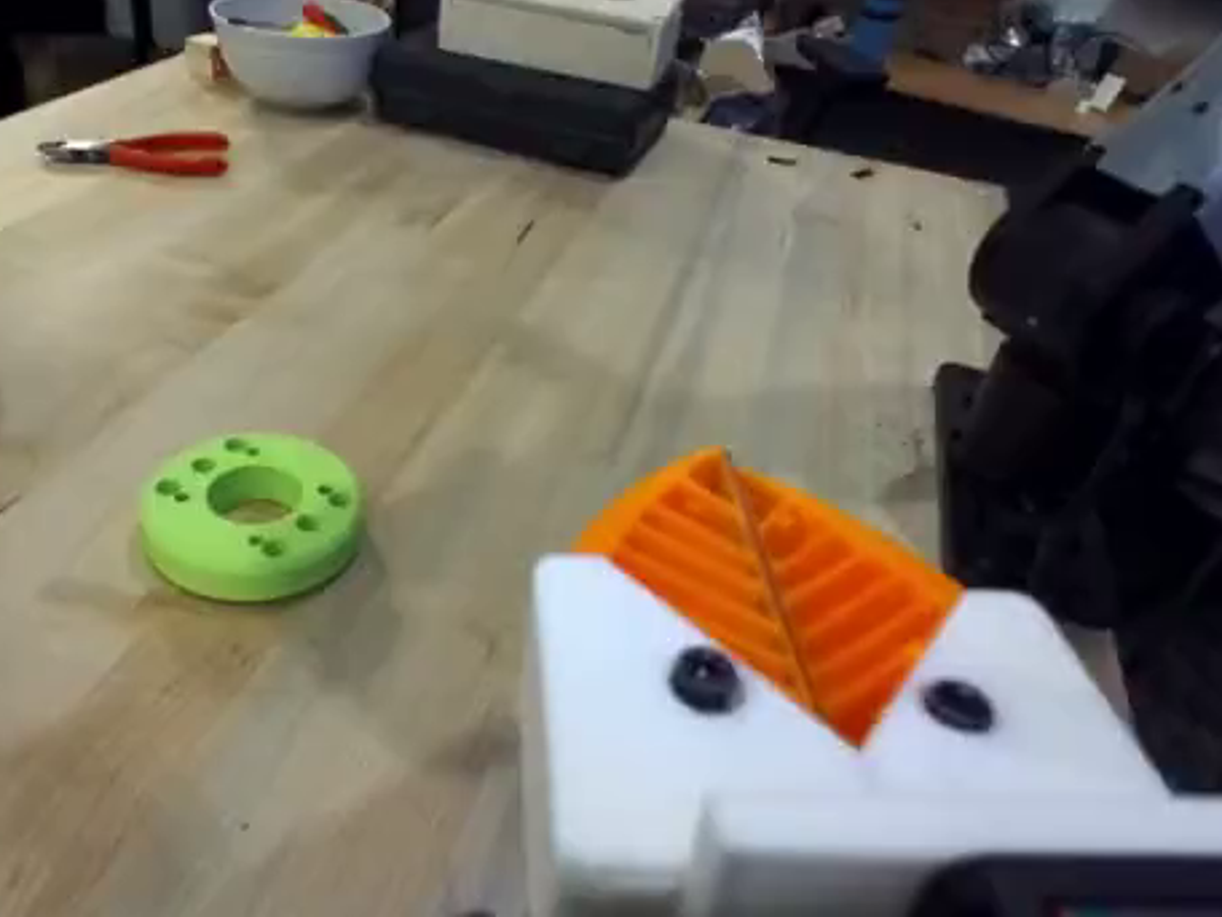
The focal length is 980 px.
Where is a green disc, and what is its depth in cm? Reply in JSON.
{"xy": [255, 502], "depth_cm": 41.7}
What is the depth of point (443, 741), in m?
0.334
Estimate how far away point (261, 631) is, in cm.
36.5
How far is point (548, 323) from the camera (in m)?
0.584
